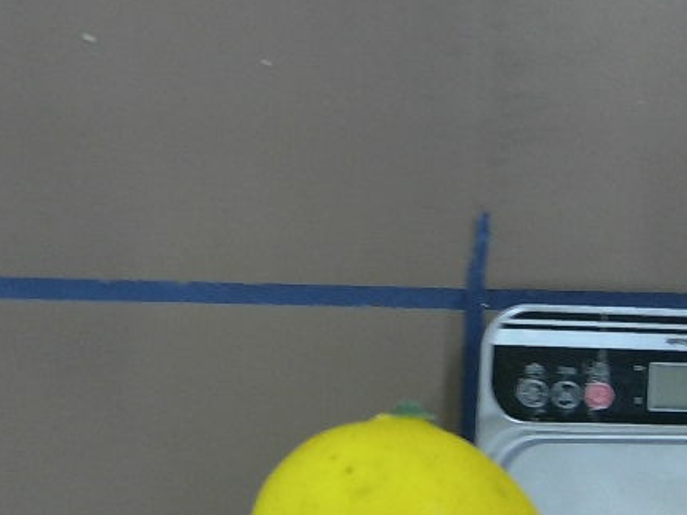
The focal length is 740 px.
Query: distance camera the surface at (x=551, y=387)
Answer in cm.
Result: 31.5 cm.
Query: distance from the surface at (x=139, y=150) to the surface at (x=45, y=339)? Answer in cm.
Result: 9.4 cm.
Query: What's the distance to the surface at (x=364, y=83) from the camera position? Answer in cm.
Result: 34.8 cm.
